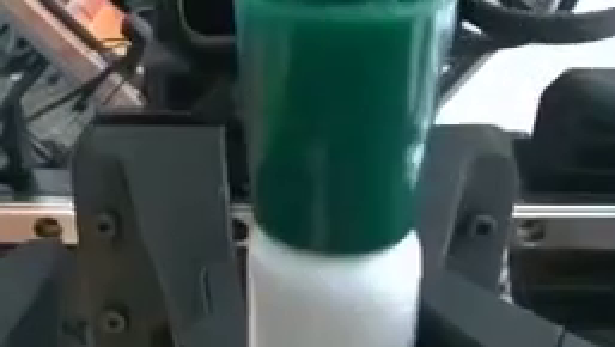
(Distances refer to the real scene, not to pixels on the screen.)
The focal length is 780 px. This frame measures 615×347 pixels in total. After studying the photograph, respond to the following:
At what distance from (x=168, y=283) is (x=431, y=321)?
0.058 metres

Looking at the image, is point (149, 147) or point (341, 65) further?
point (149, 147)

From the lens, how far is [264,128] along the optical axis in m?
0.066

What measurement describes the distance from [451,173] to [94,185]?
0.214 feet

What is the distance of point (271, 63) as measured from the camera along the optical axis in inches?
2.49

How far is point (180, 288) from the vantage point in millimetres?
130

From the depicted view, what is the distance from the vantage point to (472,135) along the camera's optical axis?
15.0 centimetres

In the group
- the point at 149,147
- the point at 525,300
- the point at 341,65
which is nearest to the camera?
the point at 341,65

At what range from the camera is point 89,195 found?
0.146 m

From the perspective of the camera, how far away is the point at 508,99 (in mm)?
4119

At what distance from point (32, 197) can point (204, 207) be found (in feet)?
0.167

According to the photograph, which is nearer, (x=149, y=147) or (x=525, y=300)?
(x=149, y=147)

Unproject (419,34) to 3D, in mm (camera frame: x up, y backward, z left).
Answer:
(11, -63, -8)

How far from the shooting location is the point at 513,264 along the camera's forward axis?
0.192 m

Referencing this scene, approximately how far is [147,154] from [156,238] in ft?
0.056

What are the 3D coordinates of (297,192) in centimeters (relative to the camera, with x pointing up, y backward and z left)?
(-0.2, -6.7, 0.1)

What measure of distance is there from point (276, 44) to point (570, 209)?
0.414 ft

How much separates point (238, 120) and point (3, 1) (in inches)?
68.81

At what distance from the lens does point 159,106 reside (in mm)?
171

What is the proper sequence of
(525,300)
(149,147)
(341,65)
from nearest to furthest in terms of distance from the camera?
(341,65)
(149,147)
(525,300)

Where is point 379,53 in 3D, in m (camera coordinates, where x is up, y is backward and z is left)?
(0.009, -0.063, -0.005)

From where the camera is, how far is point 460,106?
4140 millimetres
